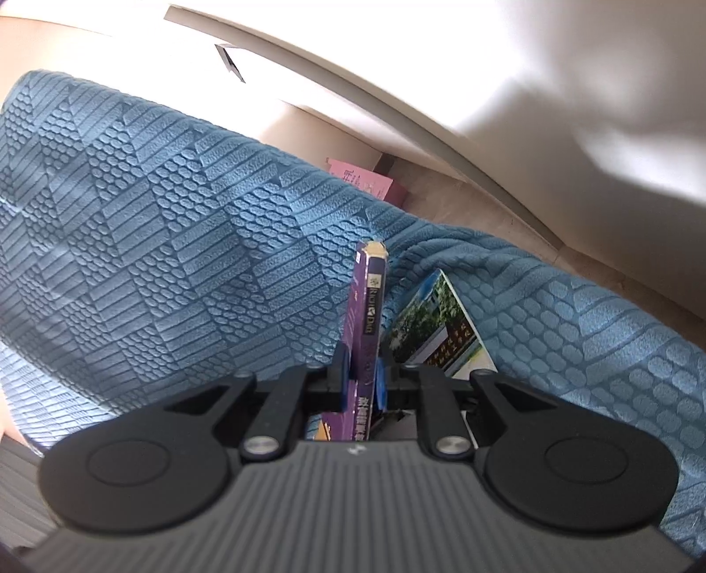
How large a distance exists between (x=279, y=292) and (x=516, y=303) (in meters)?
0.177

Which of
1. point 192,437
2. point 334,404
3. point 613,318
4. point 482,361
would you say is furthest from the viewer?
point 482,361

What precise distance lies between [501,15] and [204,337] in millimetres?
293

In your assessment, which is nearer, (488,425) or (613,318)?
(488,425)

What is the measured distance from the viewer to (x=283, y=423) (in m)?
0.065

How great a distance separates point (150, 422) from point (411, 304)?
22.1 centimetres

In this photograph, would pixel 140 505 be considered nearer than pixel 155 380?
Yes

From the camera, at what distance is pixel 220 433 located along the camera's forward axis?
0.062 meters

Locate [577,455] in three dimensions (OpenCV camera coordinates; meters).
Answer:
(0.044, 0.035, 0.046)

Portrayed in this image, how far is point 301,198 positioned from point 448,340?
0.488ft

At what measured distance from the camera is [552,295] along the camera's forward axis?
0.162m

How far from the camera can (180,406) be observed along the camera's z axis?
67mm

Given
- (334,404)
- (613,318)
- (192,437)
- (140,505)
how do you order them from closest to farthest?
1. (140,505)
2. (192,437)
3. (334,404)
4. (613,318)

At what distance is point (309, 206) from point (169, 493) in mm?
221

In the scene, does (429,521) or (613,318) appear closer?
(429,521)

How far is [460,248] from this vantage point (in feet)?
0.804

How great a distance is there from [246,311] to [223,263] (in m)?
0.046

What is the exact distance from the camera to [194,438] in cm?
5.5

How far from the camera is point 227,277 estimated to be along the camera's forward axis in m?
0.241

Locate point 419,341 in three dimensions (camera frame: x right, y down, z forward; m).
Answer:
(0.047, 0.048, 0.237)

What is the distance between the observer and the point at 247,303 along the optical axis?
254mm

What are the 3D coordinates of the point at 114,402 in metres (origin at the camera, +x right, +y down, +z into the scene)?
(-0.242, 0.125, 0.242)

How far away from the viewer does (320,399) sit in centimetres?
8.6
